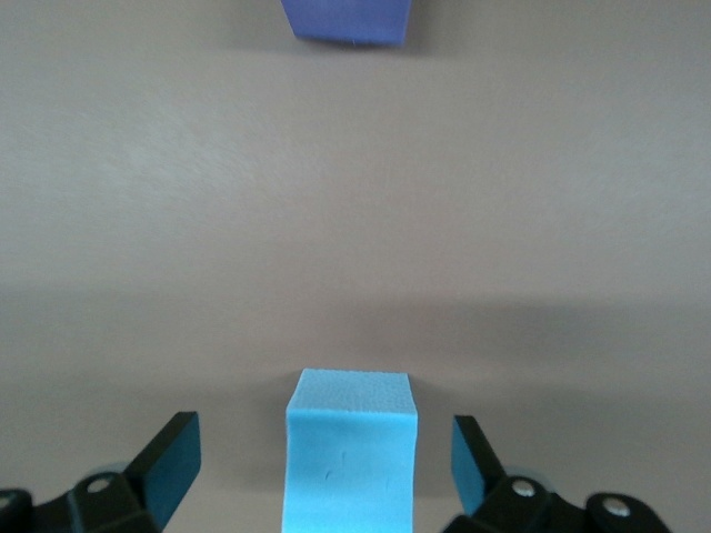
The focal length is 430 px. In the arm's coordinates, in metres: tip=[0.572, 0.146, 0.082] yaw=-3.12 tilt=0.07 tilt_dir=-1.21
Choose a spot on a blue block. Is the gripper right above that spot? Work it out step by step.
Blue block: at (351, 421)
Spot straight below the gripper: (339, 374)
Error right in the picture: about 0.007 m
Error up in the picture: about -0.010 m
Picture right, in the arm's axes = (cos(yaw), sin(yaw)) = (cos(-3.12), sin(-3.12)) = (-1.000, -0.022)
Picture up, in the arm's axes = (-sin(yaw), cos(yaw)) = (0.022, -1.000)
Move = error right * picture right + error up * picture up = 0.007 * (-1.000, -0.022) + (-0.010) * (0.022, -1.000) = (-0.007, 0.010) m
Target = tip + move = (0.572, 0.146) + (-0.007, 0.010) = (0.565, 0.156) m
Distance to move = sqrt((-0.007)^2 + 0.010^2) = 0.012 m
Lined up (within 0.02 m)? 0.012 < 0.02, so yes
